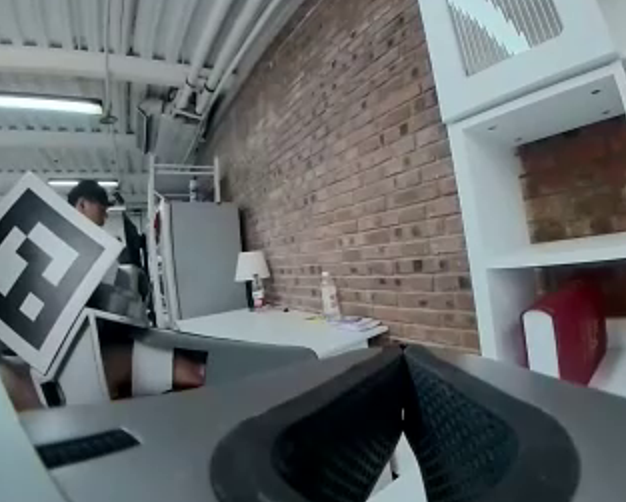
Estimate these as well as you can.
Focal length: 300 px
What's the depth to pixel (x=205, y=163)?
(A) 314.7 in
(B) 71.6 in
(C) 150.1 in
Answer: C
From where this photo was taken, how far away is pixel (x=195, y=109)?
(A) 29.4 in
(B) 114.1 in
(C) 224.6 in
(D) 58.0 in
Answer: B
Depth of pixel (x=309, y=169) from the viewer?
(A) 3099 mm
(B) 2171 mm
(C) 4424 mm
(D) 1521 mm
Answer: D
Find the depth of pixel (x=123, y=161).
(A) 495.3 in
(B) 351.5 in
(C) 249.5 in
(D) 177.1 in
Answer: D
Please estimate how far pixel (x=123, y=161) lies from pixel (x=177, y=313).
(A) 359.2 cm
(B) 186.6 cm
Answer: A
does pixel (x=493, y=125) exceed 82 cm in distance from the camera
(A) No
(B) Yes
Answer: A
